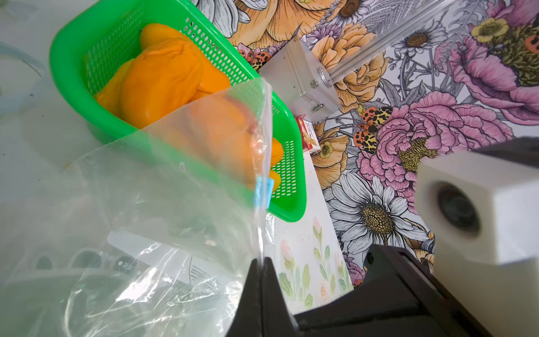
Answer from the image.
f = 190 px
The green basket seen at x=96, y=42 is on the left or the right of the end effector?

Left

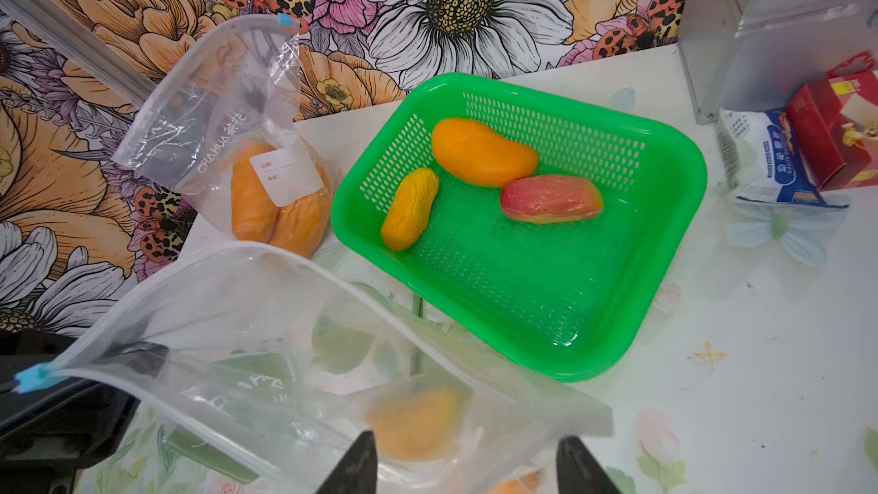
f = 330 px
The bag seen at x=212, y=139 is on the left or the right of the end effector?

Left

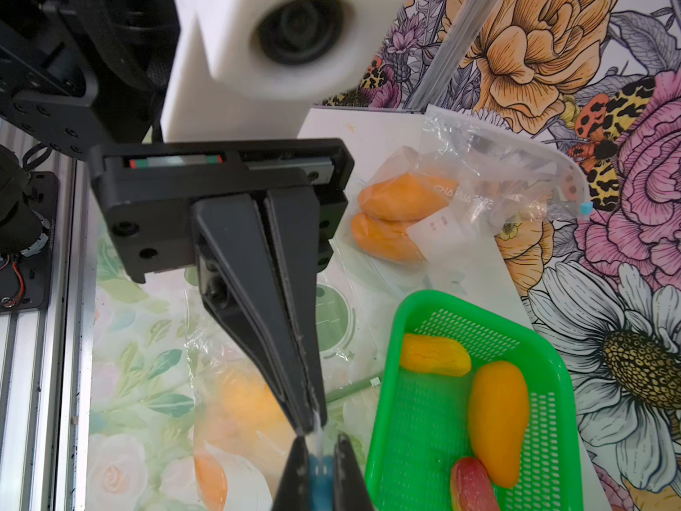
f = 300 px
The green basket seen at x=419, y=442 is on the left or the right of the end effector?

Right

